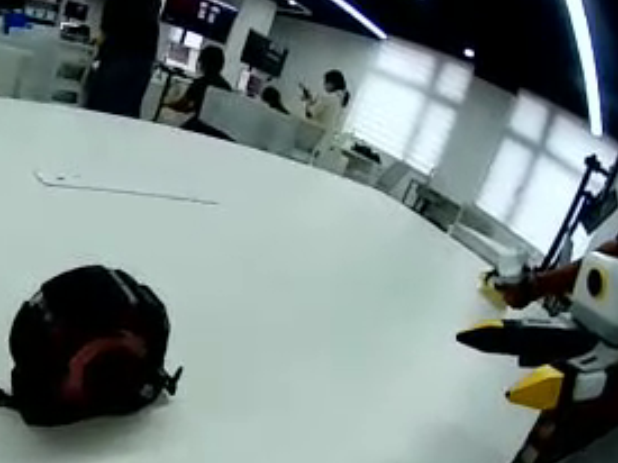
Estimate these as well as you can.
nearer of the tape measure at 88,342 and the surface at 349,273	tape measure at 88,342
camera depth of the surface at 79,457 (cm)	20
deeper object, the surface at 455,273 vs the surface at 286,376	surface at 455,273
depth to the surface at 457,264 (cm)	142
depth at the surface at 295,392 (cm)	37
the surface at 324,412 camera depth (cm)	36
